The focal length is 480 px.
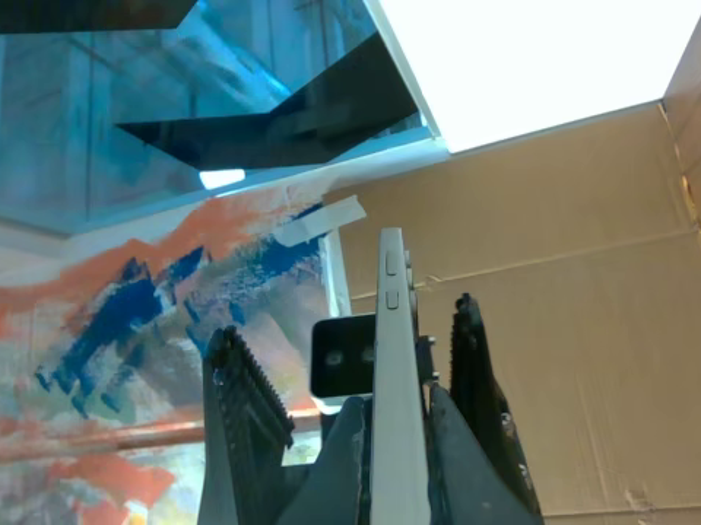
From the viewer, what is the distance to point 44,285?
3.984ft

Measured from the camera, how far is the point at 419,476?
0.07 m

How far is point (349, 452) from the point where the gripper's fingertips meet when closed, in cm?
2.2

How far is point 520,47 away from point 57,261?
3.799 ft

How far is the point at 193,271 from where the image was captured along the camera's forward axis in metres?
1.04

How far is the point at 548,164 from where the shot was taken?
77.9 centimetres

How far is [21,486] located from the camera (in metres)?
1.15

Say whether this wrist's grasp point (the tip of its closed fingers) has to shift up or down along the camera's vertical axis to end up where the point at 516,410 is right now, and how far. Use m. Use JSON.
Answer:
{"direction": "down", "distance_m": 0.202}

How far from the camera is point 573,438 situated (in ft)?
2.29

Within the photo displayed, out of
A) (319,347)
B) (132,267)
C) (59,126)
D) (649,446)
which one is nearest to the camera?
(319,347)

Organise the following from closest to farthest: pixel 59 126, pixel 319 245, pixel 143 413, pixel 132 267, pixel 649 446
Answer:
1. pixel 649 446
2. pixel 319 245
3. pixel 143 413
4. pixel 132 267
5. pixel 59 126

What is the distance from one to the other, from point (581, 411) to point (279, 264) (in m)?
0.60

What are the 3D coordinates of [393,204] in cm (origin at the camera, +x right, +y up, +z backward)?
(8.2, 10.8, -88.4)

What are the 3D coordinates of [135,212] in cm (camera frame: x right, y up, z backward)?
(-50.7, 11.9, -115.3)

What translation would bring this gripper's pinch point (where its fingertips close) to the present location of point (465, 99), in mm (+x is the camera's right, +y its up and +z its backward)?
(167, 280, -608)

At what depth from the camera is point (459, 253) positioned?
81.8 centimetres

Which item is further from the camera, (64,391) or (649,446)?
(64,391)

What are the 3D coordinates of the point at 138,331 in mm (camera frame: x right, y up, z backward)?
(-466, -153, -1075)

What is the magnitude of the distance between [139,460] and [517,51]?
3.446 ft

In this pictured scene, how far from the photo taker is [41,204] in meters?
1.30

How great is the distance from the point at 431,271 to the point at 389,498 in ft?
2.57

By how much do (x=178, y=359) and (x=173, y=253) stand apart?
0.23 metres

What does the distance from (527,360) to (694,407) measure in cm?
23.4

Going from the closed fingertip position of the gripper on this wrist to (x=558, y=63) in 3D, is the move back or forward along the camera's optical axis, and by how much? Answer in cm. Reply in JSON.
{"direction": "forward", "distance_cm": 52.9}

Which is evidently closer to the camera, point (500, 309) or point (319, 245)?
point (500, 309)

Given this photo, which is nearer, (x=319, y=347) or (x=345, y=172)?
(x=319, y=347)

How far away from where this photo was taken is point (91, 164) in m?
1.50
